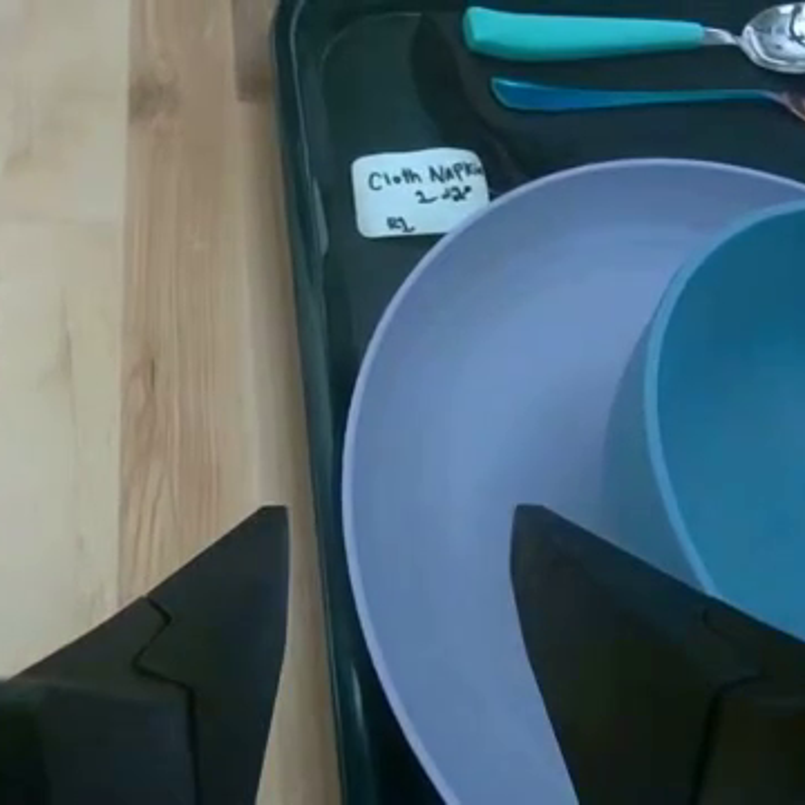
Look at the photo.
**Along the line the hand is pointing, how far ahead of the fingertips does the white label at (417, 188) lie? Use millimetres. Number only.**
186

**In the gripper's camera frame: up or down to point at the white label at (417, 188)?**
up

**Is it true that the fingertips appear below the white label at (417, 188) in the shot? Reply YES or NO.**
YES

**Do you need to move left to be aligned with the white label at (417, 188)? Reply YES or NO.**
NO

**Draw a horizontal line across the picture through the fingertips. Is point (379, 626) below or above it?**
below

